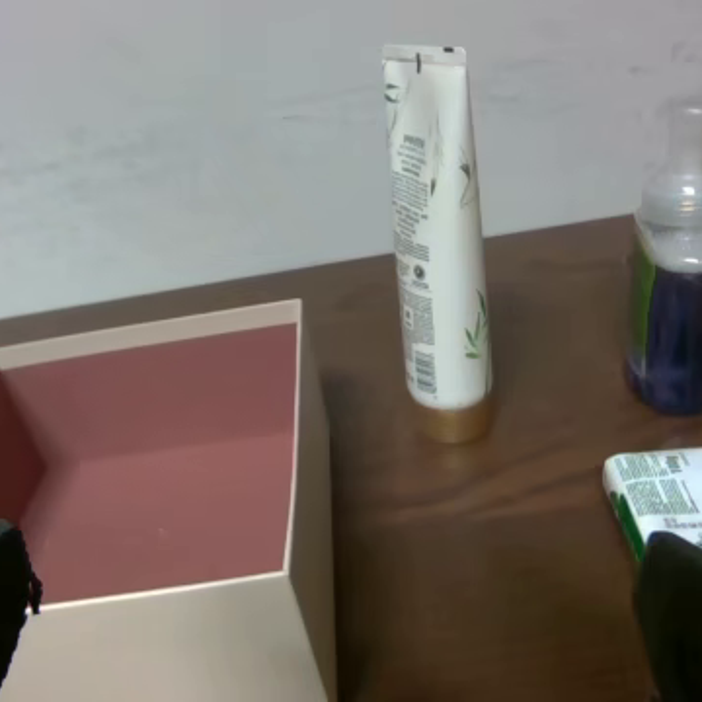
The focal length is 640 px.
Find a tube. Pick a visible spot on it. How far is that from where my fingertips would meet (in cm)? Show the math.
Where the fingertips would meet: pixel (322, 580), depth: about 9.5 cm
Tube: pixel (439, 266), depth: about 30.8 cm
Ahead = object depth - fingertip depth = 30.8 - 9.5 = 21.3 cm
Right of the fingertips: about 5.7 cm
Down from the fingertips: about -7.5 cm
Straight-line distance = sqrt(ahead^2 + right^2 + down^2) = sqrt(21.3^2 + 5.7^2 + (-7.5)^2) = 23.3 cm
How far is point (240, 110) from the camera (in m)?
0.537
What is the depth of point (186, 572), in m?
0.318
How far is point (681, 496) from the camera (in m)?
0.269
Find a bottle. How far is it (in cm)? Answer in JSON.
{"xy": [683, 266], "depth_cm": 30.7}
